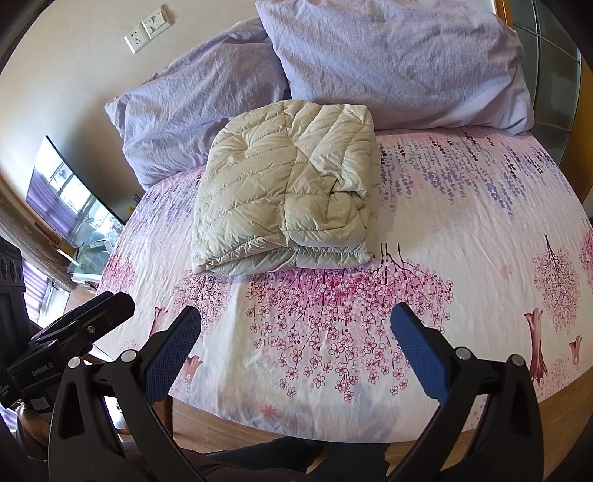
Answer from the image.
Prompt: what depth is point (x=129, y=162) at
Response: 567 mm

Prompt: What distance separates the floral bedsheet at (x=463, y=241) from the camera?
Response: 248 mm

Prompt: For point (x=234, y=165) and point (x=428, y=406), whose distance to the camera is larger?
Response: point (x=234, y=165)

Prompt: distance from camera to point (x=236, y=224)?
Response: 255 mm

